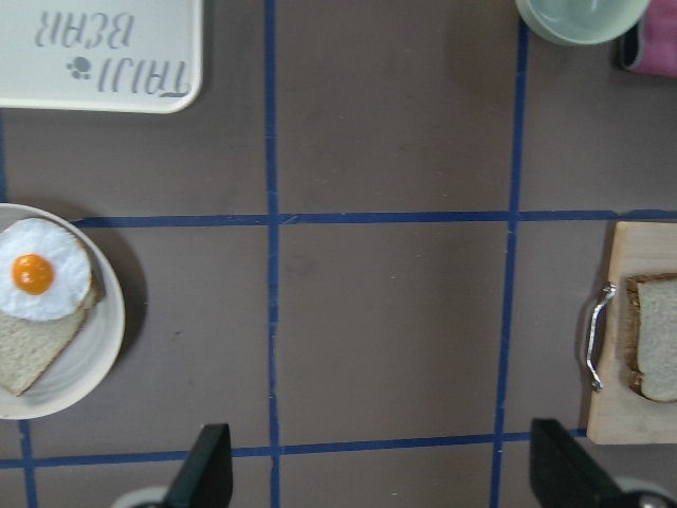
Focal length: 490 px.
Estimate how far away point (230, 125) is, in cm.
45.3
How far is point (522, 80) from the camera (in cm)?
46.9
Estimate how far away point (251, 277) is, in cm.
47.7
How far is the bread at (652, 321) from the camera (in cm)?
51.4
